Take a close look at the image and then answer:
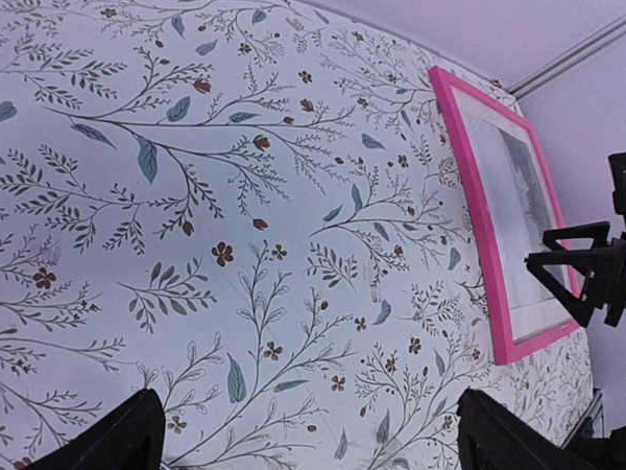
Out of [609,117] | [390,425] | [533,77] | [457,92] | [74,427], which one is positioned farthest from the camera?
[533,77]

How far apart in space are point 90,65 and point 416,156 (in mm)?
356

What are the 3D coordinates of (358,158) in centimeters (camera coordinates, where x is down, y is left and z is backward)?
(-7.7, -4.6, -35.0)

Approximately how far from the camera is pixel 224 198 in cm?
26.4

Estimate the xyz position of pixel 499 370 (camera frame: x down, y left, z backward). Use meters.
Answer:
(0.167, -0.231, -0.378)

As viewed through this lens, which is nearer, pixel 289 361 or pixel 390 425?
pixel 289 361

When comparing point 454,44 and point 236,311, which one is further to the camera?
point 454,44

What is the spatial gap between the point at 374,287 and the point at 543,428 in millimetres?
395

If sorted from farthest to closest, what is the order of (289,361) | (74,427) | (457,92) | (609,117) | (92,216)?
(609,117), (457,92), (289,361), (92,216), (74,427)

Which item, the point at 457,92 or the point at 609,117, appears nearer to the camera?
the point at 457,92

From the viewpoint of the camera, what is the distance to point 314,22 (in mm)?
391

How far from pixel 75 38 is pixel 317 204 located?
26.8cm

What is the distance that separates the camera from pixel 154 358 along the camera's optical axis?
8.07 inches

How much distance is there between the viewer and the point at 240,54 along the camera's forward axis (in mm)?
314

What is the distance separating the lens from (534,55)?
1.974 feet

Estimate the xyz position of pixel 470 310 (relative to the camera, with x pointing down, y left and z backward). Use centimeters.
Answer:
(8.7, -18.1, -37.6)

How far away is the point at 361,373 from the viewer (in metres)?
0.279

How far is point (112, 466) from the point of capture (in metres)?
0.063

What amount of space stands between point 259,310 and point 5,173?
212mm

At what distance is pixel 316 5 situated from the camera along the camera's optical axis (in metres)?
0.418

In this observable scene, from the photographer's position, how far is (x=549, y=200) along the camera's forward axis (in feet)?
1.938

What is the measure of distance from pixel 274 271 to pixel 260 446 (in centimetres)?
13.2

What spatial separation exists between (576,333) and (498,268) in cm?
35.1
